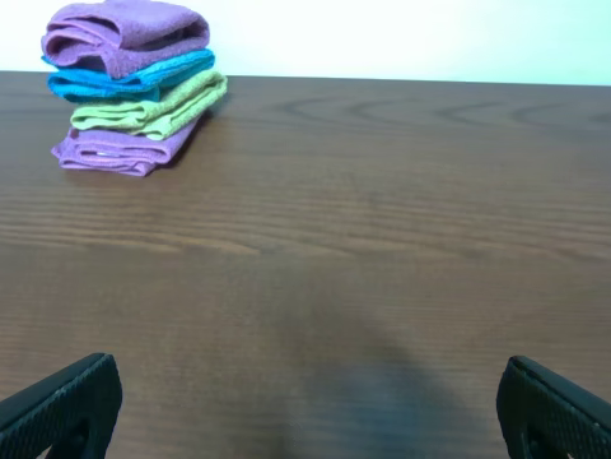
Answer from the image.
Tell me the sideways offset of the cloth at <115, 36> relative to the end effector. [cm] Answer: 16.9 left
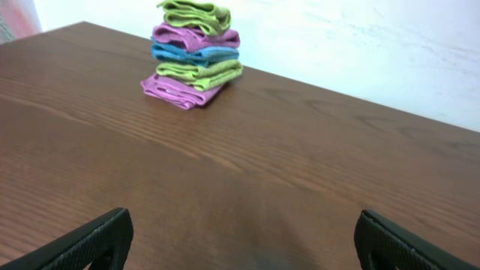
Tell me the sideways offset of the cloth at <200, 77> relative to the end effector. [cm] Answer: 7.2 left
